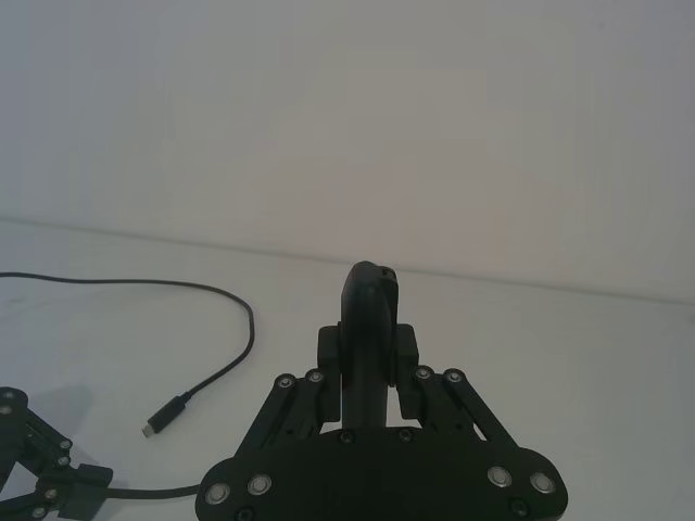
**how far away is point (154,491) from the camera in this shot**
The camera is 25.7 cm from point (154,491).

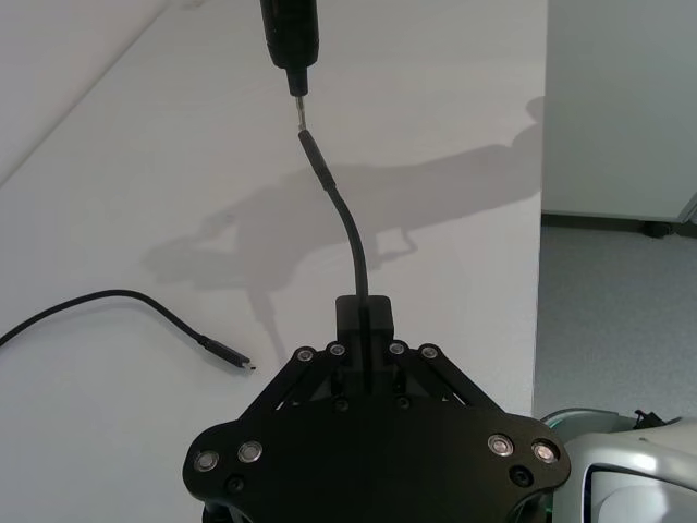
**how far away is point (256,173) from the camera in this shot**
The camera is 40.0 cm from point (256,173).

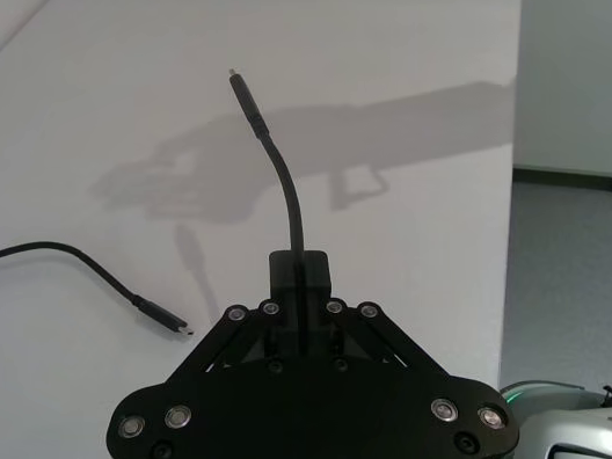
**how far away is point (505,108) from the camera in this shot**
The camera is 36.5 cm from point (505,108).

